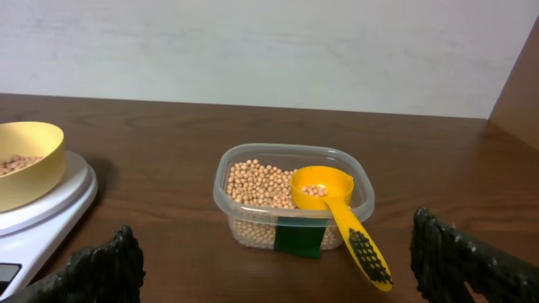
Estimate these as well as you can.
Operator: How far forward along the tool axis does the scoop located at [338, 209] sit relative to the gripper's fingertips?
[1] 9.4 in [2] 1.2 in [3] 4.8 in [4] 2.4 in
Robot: 3
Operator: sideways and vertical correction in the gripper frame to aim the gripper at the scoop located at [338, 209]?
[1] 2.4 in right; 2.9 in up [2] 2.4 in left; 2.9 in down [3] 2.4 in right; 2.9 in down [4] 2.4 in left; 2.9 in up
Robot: 3
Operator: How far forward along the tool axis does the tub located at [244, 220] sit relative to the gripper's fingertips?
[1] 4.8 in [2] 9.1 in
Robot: 1
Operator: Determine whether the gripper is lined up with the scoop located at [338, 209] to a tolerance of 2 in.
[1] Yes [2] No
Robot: 2
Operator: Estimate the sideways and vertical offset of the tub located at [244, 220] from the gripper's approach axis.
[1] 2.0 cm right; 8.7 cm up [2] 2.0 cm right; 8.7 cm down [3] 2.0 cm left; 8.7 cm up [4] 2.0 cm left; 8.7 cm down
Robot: 4
